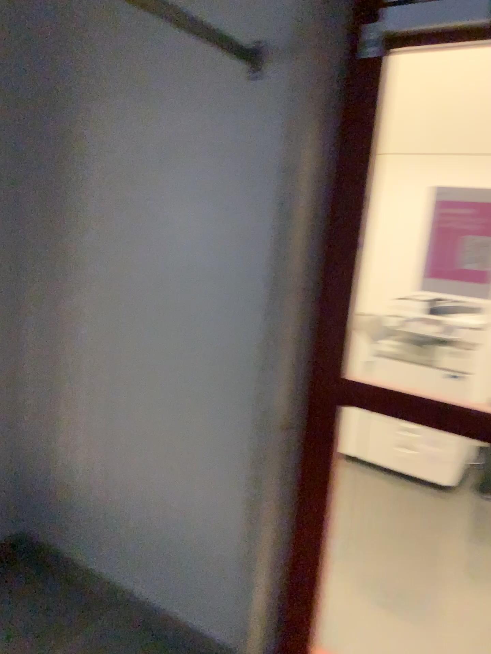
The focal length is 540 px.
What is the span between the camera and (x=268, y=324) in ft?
5.39

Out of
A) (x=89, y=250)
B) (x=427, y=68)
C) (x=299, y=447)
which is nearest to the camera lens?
(x=299, y=447)

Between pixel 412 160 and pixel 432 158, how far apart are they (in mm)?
144

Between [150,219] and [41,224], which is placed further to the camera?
[41,224]

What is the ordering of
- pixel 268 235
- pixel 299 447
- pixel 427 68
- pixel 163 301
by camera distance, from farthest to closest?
pixel 427 68 → pixel 163 301 → pixel 299 447 → pixel 268 235

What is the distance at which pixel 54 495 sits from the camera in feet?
7.52

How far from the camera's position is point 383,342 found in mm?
3588

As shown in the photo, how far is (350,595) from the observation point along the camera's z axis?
235cm

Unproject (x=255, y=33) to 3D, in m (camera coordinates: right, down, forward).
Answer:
(0.03, -0.84, 1.58)

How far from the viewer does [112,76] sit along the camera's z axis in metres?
1.89

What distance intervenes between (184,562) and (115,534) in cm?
34

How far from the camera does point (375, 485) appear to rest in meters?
3.42

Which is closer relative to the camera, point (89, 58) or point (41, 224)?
point (89, 58)

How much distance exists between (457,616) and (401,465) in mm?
1236

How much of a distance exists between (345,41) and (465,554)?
2.47 meters

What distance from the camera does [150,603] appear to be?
2.05 meters

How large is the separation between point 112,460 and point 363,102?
1.54m

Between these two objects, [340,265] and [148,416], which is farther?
[148,416]

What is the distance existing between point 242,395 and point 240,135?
809mm

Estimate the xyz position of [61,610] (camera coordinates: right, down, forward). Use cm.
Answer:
(-71, 113, 210)

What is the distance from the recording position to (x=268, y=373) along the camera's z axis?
1.67 meters

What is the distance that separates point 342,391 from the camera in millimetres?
1667

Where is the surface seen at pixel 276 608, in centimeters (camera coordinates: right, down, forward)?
(11, 101, 189)
